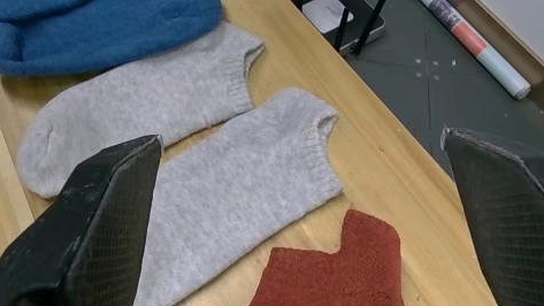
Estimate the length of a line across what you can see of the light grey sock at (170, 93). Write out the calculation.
Actual size ≈ 18.1 cm
Endpoints: (16, 161), (256, 56)
Size in the image = √((256 - 16)² + (161 - 56)²) = 262 px
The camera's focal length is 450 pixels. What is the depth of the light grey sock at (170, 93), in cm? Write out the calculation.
Depth = focal length · actual size / size in the image = 450 · 18.1 / 262 = 31.1 cm
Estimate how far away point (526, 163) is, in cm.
7.5
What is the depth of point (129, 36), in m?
0.352
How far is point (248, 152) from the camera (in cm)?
29.5
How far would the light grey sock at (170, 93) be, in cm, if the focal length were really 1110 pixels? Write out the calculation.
Depth = focal length · actual size / size in the image = 1110 · 18.1 / 262 = 76.7 cm
